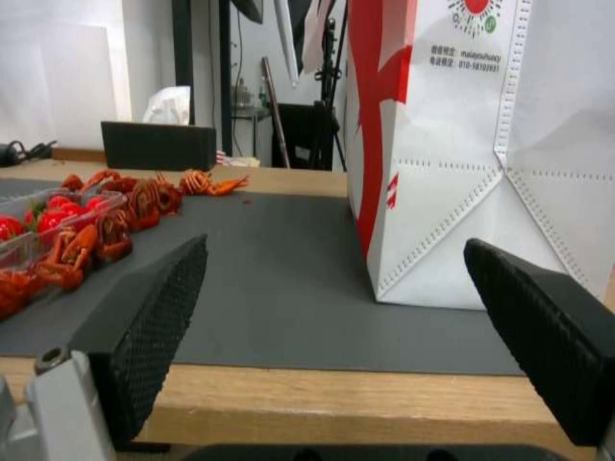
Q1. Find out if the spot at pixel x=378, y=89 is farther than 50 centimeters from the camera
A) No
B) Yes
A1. A) No

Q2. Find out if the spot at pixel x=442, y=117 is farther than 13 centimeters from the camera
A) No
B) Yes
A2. B) Yes

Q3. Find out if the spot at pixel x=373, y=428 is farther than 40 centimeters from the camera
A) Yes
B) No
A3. B) No

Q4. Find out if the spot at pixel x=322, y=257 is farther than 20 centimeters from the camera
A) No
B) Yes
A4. B) Yes

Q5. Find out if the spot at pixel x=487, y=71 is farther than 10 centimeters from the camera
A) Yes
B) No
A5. A) Yes

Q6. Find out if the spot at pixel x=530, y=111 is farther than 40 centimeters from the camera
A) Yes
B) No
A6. B) No

